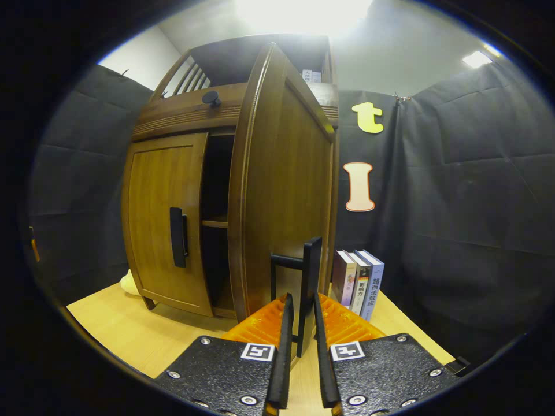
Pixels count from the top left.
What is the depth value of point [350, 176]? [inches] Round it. 37 inches
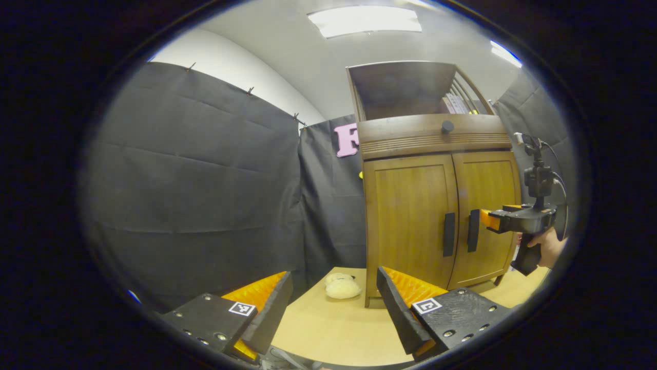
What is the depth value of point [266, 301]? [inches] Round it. 3 inches
